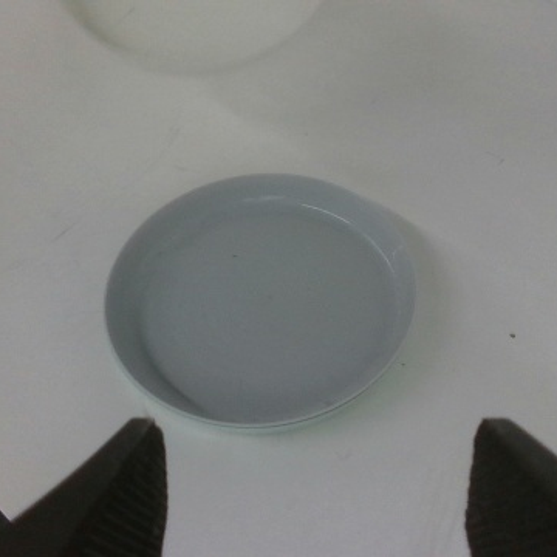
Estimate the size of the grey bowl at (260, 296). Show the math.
Physical span: about 18.0 cm
Edges: (105, 300), (413, 300)
Span in the image = 413 - 105 = 308 px
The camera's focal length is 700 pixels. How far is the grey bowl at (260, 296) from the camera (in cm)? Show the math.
Depth = focal length * physical span / span in the image = 700 * 18.0 / 308 = 40.9 cm
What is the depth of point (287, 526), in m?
0.349
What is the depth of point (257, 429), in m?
0.361
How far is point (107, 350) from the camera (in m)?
0.417
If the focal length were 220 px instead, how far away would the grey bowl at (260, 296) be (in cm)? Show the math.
Depth = focal length * physical span / span in the image = 220 * 18.0 / 308 = 12.9 cm
